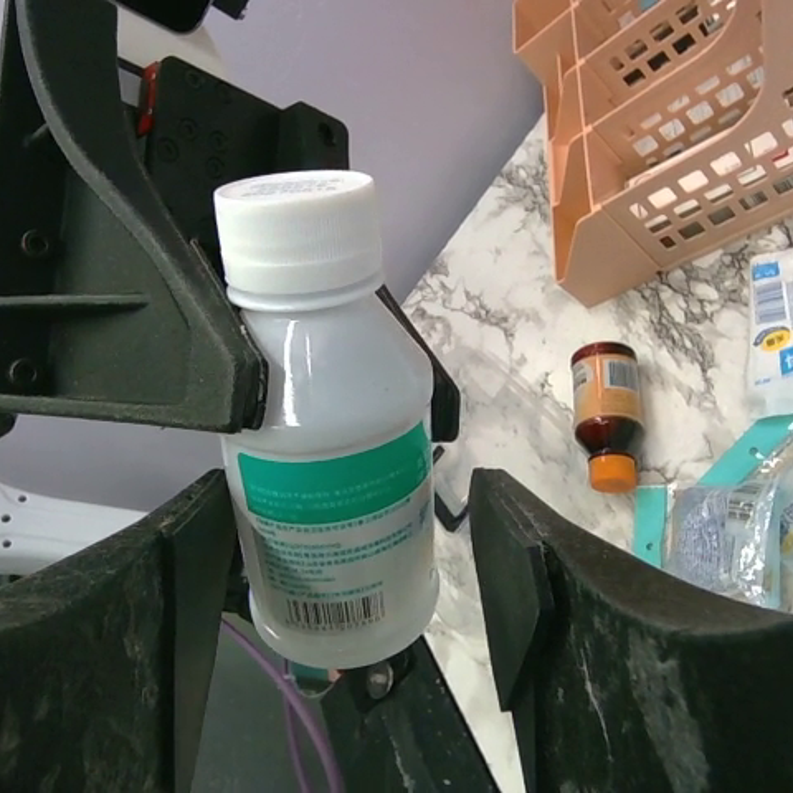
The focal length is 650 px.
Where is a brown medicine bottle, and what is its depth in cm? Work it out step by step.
Position in the image: (608, 428)
Opposite edges: (605, 342), (612, 492)
Span in the image = √((612 − 605)² + (492 − 342)²) = 150 px
Real span ≈ 10.2 cm
Distance = focal length × real span / span in the image = 650 × 10.2 / 150 = 44.2 cm
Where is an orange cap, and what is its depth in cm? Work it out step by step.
Position in the image: (613, 471)
Opposite edges: (590, 474), (636, 474)
Span in the image = 636 − 590 = 46 px
Real span ≈ 2.9 cm
Distance = focal length × real span / span in the image = 650 × 2.9 / 46 = 41.0 cm
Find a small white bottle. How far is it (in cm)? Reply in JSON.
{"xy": [331, 483], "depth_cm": 11.4}
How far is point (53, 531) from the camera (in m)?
0.458
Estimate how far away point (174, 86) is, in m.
0.179
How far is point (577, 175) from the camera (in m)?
0.502
